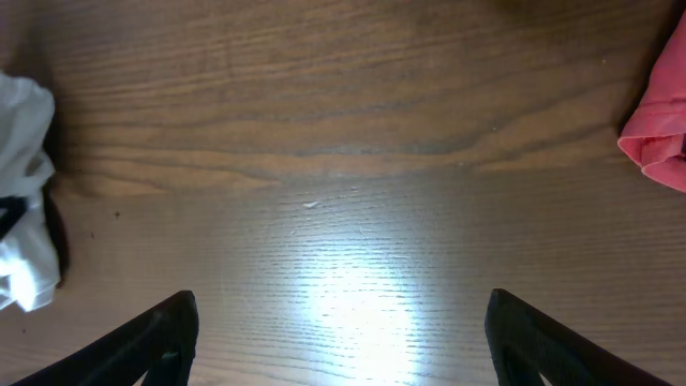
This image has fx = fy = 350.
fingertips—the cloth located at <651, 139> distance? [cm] It's 20.9 cm.
